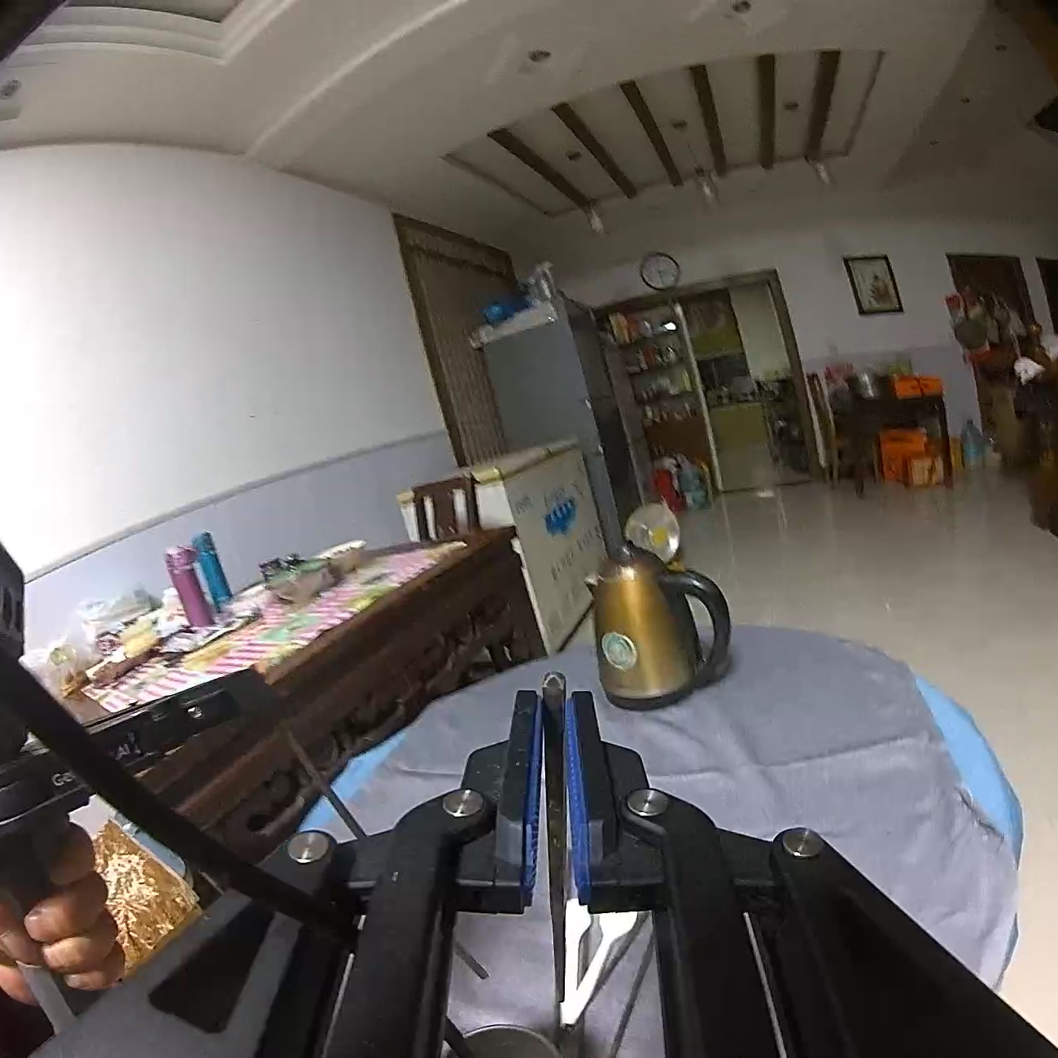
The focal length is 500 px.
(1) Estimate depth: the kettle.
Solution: Around 67.3 cm
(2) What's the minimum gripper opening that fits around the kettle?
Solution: Around 19.1 cm
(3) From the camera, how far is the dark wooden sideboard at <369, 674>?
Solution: Around 77.9 cm
